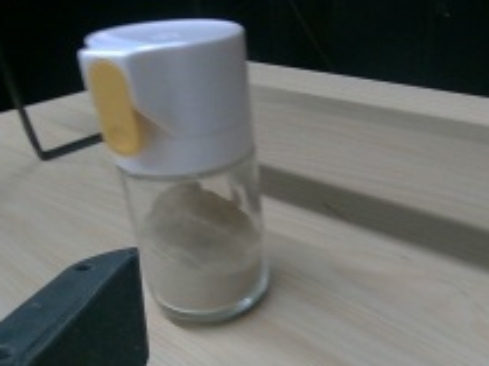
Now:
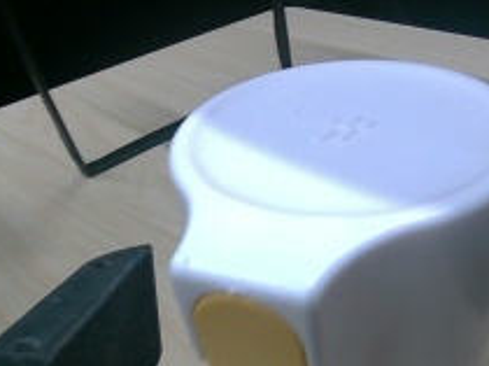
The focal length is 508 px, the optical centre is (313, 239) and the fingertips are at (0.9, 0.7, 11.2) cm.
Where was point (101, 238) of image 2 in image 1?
[52, 193]
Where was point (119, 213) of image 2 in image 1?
[67, 179]
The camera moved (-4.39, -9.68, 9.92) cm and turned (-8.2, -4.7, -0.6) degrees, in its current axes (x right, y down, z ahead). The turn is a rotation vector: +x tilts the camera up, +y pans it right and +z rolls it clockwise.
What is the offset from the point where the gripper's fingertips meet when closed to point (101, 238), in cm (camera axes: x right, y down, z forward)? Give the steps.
Same point in image 1: (52, 193)
Lens distortion: small
Corrected for the turn = (52, 193) rotated by (8.2, 4.7, 0.6) degrees = (98, 119)
Shift in y = 119 - 238 = -119 px
Pixels from centre = 119 - 239 = -120 px
Depth = (focal length * move down - pixels from centre * move ahead) / shift = (508 * (-9.68) - (-120) * 9.92) / (-119) = (-4917.44 - (-1190.4)) / (-119) = -3727.04 / (-119) = 31.3 cm
Right of the camera = (x - centre x) * depth / focal length = (101 - 313) * 31.3 / 508 = -13.1 cm
Down from the camera = (y - centre y) * depth / focal length = (238 - 239) * 31.3 / 508 = -0.1 cm
Offset = (right, down, depth) - fingertips = (-13.1, -0.1, 31.3) - (0.9, 0.7, 11.2) = (-14.0, -0.8, 20.1) cm
Between the fingers? no
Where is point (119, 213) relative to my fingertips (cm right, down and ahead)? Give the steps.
Same point in image 1: (67, 179)
Lens distortion: small
Corrected for the turn = (67, 179) rotated by (8.2, 4.7, 0.6) degrees = (112, 105)
Shift in y = 105 - 213 = -108 px
Pixels from centre = 105 - 239 = -134 px
Depth = (focal length * move down - pixels from centre * move ahead) / shift = (508 * (-9.68) - (-134) * 9.92) / (-108) = (-4917.44 - (-1329.28)) / (-108) = -3588.16 / (-108) = 33.2 cm
Right of the camera = (x - centre x) * depth / focal length = (119 - 313) * 33.2 / 508 = -12.7 cm
Down from the camera = (y - centre y) * depth / focal length = (213 - 239) * 33.2 / 508 = -1.7 cm
Offset = (right, down, depth) - fingertips = (-12.7, -1.7, 33.2) - (0.9, 0.7, 11.2) = (-13.6, -2.4, 22.0) cm
Between the fingers? no
